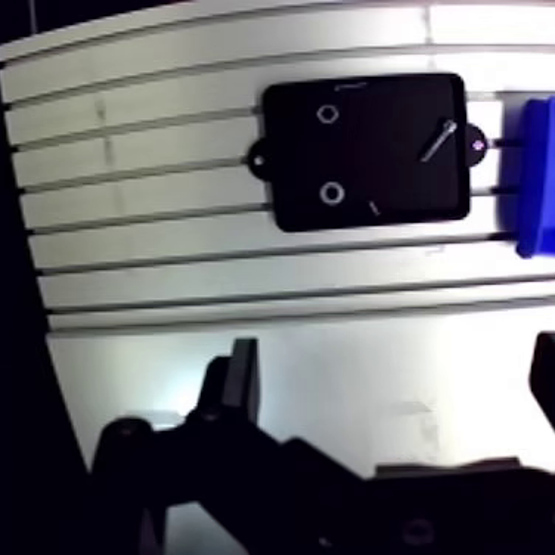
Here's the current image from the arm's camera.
1. Is the black tray at pixel <391, 126> too broad to fit between fingers with a 30 cm opening? True or false?
False.
2. Which way should someone move the black tray at pixel <391, 126> so it appears centred left-to-right in the photo, with the camera unchanged?
Left.
